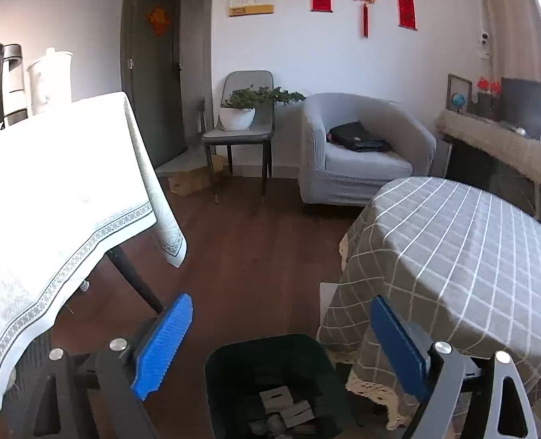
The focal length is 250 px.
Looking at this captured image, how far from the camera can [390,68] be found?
133.4 centimetres

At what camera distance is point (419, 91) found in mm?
1372

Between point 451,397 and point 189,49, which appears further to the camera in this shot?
point 189,49

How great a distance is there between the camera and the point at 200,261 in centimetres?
105.3

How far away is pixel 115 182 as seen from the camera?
0.392 metres

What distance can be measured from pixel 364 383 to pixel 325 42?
1819 millimetres

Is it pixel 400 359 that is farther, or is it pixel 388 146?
pixel 388 146

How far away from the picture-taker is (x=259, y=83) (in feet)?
4.816

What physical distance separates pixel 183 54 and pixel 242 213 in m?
2.188

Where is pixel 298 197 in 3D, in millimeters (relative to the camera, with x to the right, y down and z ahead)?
(183, -144, 1573)

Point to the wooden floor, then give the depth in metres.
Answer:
(249,251), 1.106 metres

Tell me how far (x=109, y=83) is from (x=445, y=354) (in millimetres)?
2340

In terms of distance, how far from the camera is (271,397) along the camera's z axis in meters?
0.497

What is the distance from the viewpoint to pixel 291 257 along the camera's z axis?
1068 millimetres

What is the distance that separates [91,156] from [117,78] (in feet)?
6.431

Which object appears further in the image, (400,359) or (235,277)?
(235,277)

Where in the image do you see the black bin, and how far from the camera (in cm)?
(277,394), 50.5 cm

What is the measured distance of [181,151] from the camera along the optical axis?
2.719m

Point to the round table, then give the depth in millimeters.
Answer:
(460, 251), 252 millimeters

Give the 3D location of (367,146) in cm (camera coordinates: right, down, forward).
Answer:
(53.5, -41.2, 124.7)

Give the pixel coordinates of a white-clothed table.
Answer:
[42, 204]
